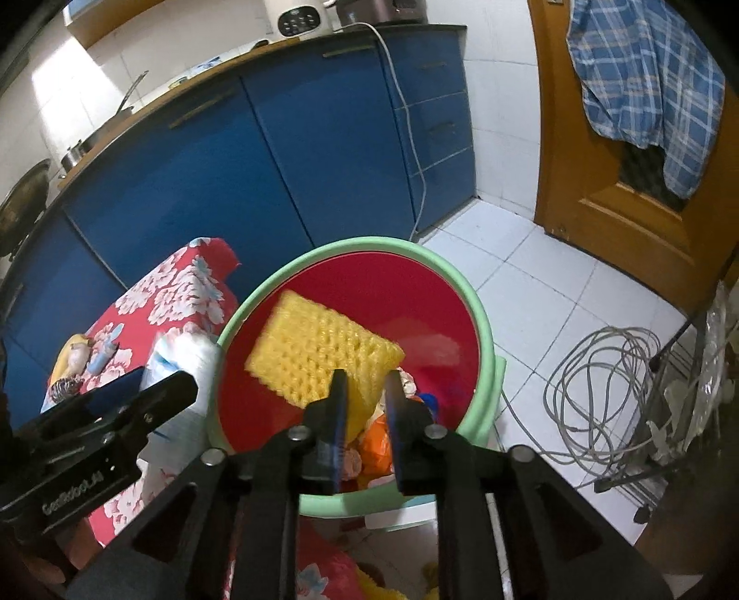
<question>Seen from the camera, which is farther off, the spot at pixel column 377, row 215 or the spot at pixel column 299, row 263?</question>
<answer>the spot at pixel column 377, row 215</answer>
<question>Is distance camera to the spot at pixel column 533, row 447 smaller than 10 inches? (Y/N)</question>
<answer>N</answer>
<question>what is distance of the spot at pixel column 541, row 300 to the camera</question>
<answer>about 30.4 inches</answer>
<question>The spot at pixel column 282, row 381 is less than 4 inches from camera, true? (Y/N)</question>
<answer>N</answer>
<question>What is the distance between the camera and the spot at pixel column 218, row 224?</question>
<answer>about 22.5 inches</answer>
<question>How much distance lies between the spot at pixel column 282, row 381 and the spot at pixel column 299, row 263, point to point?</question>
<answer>about 7.2 inches</answer>
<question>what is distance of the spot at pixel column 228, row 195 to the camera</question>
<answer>about 21.7 inches</answer>
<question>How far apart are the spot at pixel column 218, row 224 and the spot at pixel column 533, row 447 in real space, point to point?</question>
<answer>about 35.9 inches</answer>
